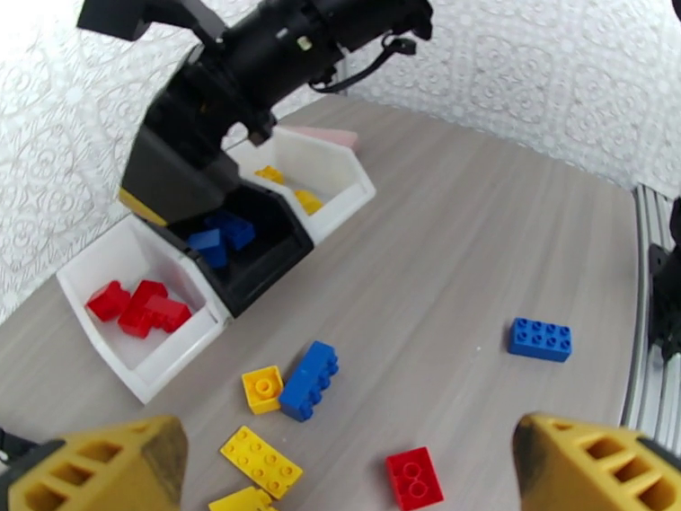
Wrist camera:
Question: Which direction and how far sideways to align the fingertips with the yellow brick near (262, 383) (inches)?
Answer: left 2.7 in

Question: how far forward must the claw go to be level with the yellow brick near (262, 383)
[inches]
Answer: 6.3 in

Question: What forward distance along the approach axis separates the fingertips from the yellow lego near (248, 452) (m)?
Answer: 0.106 m

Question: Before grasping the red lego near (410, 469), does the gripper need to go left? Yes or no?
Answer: no

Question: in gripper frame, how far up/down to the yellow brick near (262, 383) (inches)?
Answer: down 5.7 in

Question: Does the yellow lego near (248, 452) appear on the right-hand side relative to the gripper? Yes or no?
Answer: no

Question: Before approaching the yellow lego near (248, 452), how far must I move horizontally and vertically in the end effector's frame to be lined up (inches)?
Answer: left 3.0 in, down 6.8 in

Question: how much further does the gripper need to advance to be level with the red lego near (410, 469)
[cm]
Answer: 8.6 cm

